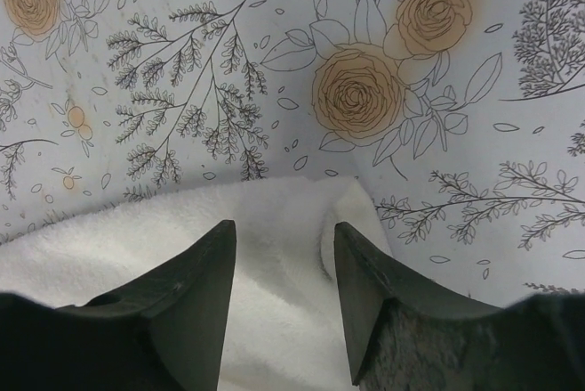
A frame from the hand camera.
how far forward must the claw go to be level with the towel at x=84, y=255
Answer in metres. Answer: 0.023 m.
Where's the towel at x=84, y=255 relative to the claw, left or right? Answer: Going by the photo, left.
